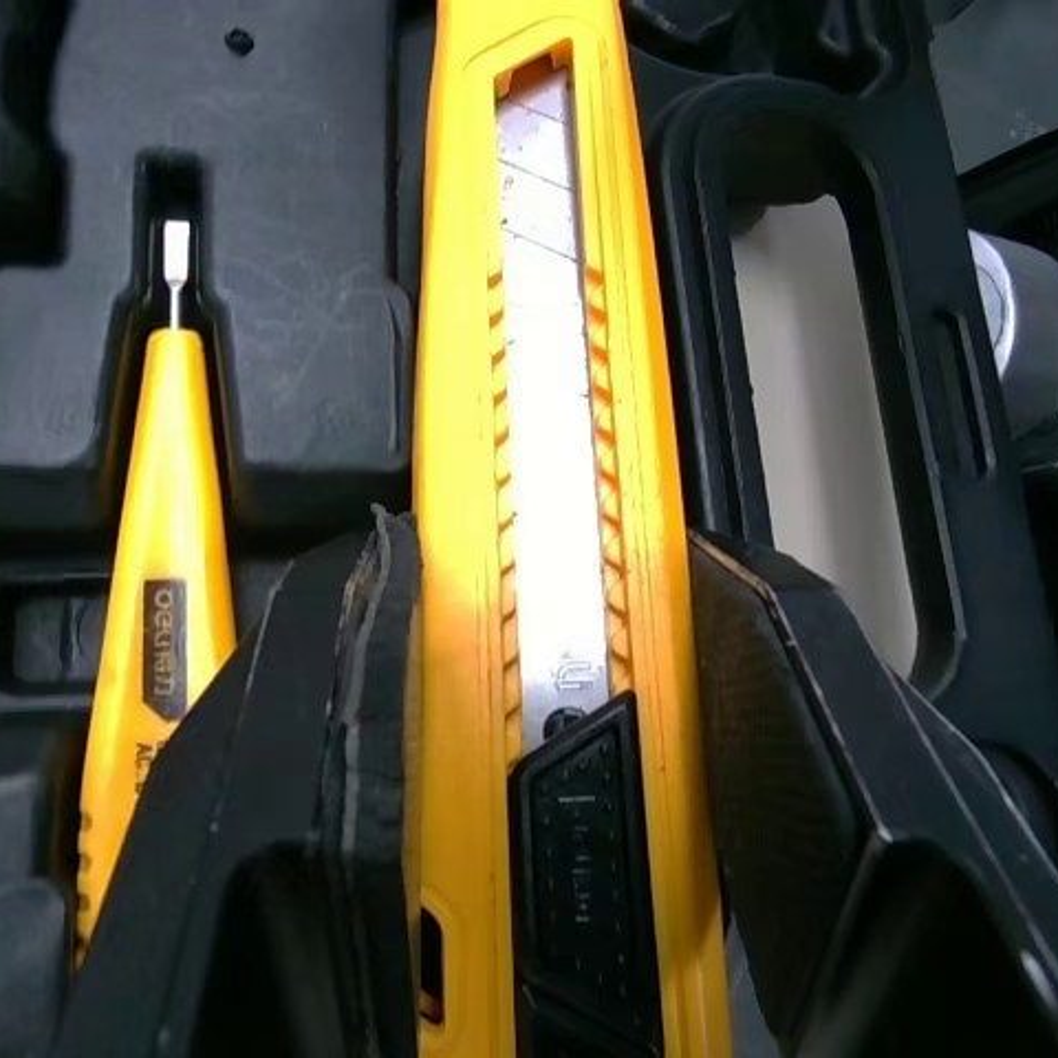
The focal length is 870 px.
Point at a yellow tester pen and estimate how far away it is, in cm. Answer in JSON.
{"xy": [153, 640], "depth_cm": 9.8}
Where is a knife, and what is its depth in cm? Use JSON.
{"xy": [541, 439], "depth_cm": 10.0}
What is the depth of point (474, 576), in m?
0.093
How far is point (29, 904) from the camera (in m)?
0.093
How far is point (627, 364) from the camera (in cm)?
10.1
